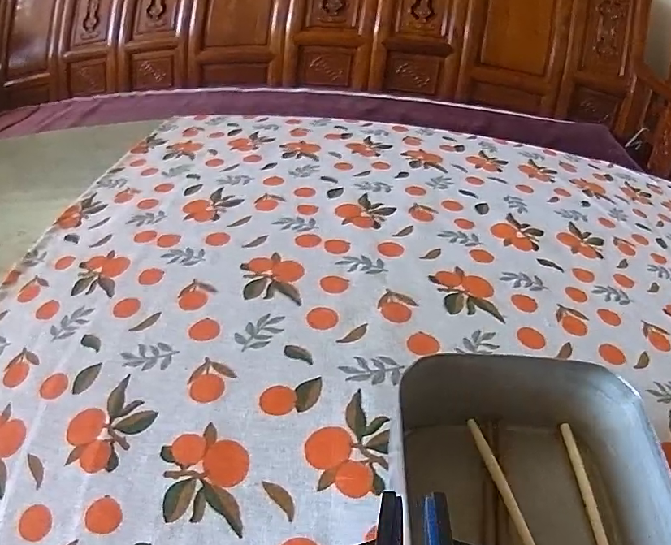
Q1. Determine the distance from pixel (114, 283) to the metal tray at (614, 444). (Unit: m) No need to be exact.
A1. 0.35 m.

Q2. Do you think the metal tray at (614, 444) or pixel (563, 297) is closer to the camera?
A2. The metal tray at (614, 444).

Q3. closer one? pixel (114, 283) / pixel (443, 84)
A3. Pixel (114, 283).

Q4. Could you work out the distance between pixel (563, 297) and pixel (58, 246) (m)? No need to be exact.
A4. 0.43 m.

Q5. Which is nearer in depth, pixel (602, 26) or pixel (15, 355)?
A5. Pixel (15, 355).

